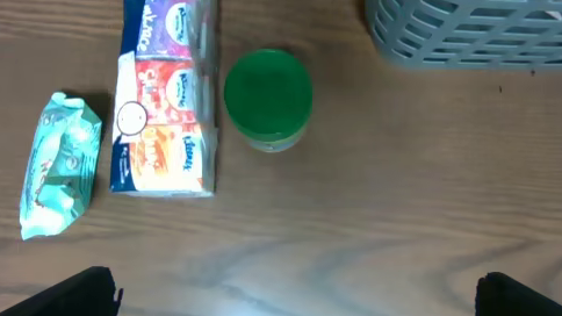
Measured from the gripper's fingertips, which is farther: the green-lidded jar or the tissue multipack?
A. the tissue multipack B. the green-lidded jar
A. the tissue multipack

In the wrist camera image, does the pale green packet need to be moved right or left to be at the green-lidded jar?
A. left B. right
B. right

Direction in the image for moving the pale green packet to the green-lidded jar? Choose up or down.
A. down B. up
B. up

